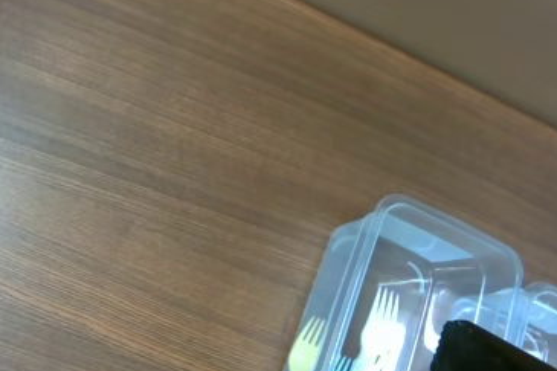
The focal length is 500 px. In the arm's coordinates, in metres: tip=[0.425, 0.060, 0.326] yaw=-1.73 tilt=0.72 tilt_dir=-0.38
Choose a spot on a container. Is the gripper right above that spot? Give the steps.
Container: pixel (406, 254)
Where the gripper would land: (128, 304)
Offset right in the image ~ 0.259 m
Offset up in the image ~ 0.048 m
Image right, in the arm's axes = (cos(yaw), sin(yaw)) = (cos(-1.73), sin(-1.73)) = (-0.159, -0.987)
Image up, in the arm's axes = (-sin(yaw), cos(yaw)) = (0.987, -0.159)
Move = offset right * image right + offset up * image up = 0.259 * (-0.159, -0.987) + 0.048 * (0.987, -0.159) = (0.006, -0.263) m
New position = tip + move = (0.425, 0.060) + (0.006, -0.263) = (0.431, -0.203) m
Length of the move = sqrt(0.006**2 + (-0.263)**2) = 0.263 m
Lined up (within 0.02 m)? 0.263 >= 0.02, so no
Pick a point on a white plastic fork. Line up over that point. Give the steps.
White plastic fork: pixel (304, 353)
Where the gripper would land: (128, 304)
Offset right in the image ~ 0.154 m
Offset up in the image ~ -0.040 m
Image right, in the arm's axes = (cos(yaw), sin(yaw)) = (cos(-1.73), sin(-1.73)) = (-0.159, -0.987)
Image up, in the arm's axes = (-sin(yaw), cos(yaw)) = (0.987, -0.159)
Move = offset right * image right + offset up * image up = 0.154 * (-0.159, -0.987) + (-0.040) * (0.987, -0.159) = (-0.064, -0.146) m
New position = tip + move = (0.425, 0.060) + (-0.064, -0.146) = (0.361, -0.086) m
Length of the move = sqrt((-0.064)**2 + (-0.146)**2) = 0.159 m
Lined up before moving (within 0.02 m)? 0.159 >= 0.02, so no
